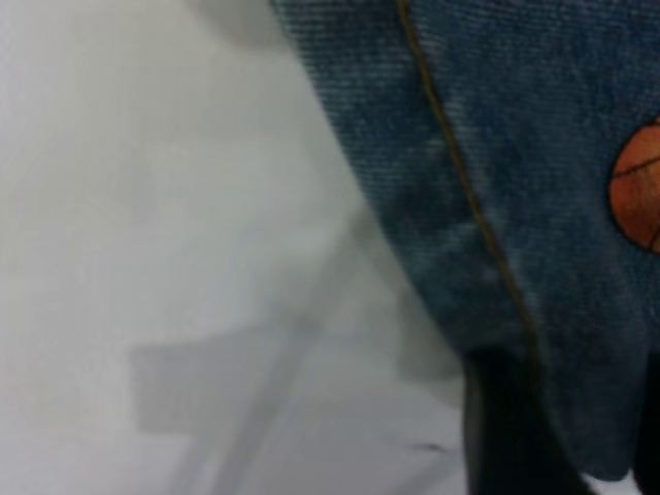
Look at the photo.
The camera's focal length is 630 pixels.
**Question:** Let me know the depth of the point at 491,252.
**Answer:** Approximately 4.4 in.

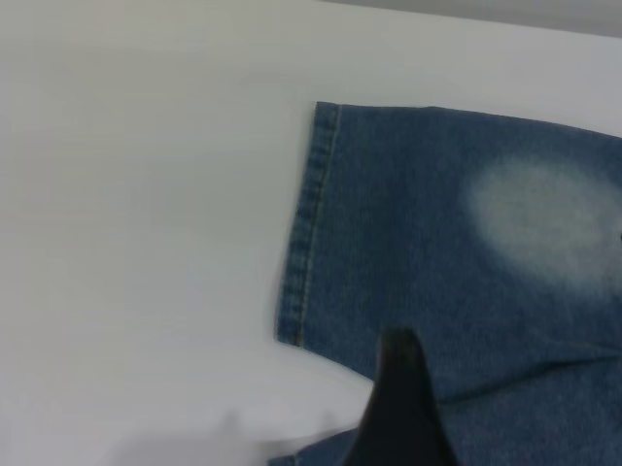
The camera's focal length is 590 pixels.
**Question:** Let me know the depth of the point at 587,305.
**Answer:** Approximately 16.4 in.

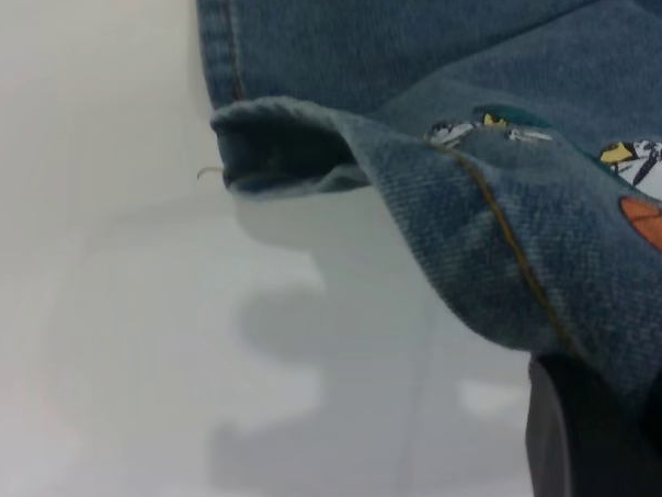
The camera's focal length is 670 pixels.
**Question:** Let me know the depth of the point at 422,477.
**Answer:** Approximately 11.7 in.

